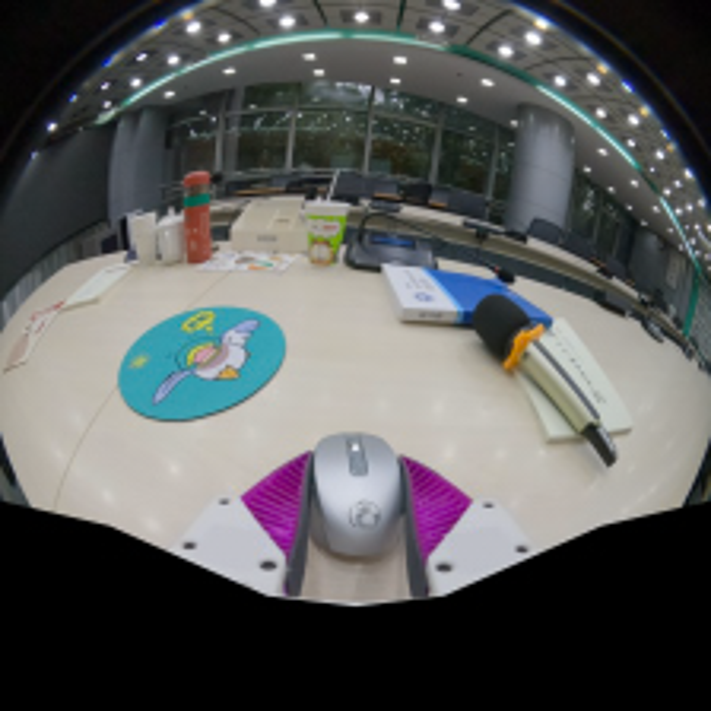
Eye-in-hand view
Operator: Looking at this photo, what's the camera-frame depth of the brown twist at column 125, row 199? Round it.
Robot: Brown twist not visible.
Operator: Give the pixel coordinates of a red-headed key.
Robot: No red-headed key visible.
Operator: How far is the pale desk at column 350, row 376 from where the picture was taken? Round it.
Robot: Roughly 0.29 m.
